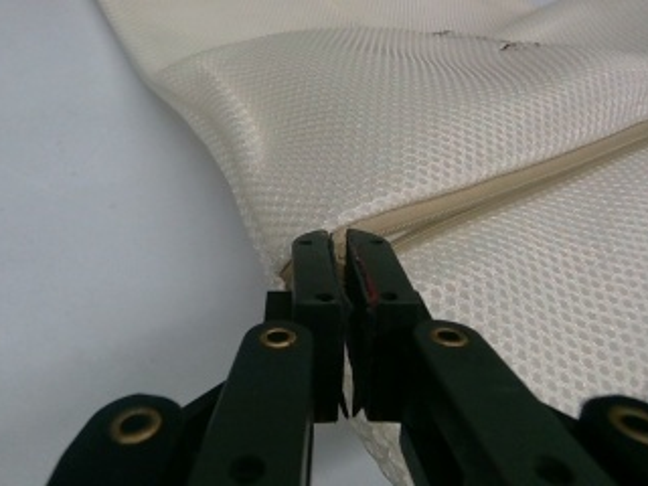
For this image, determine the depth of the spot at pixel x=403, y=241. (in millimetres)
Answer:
Depth: 158 mm.
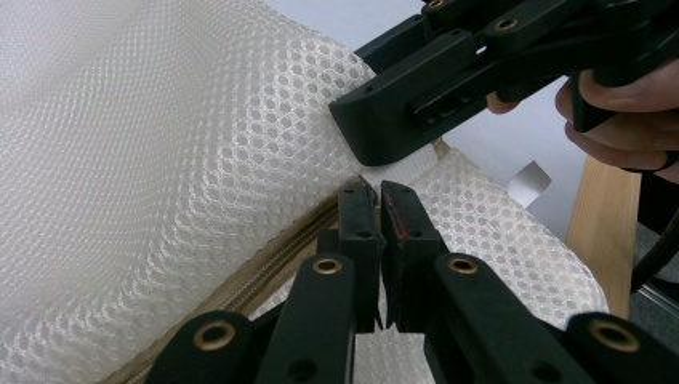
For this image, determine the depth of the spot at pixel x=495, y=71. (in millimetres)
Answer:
Depth: 116 mm.
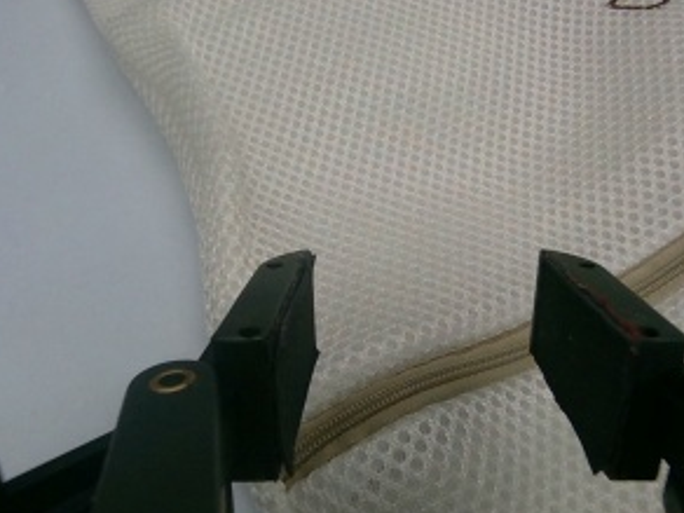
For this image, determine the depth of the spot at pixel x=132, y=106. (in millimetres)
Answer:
Depth: 202 mm.
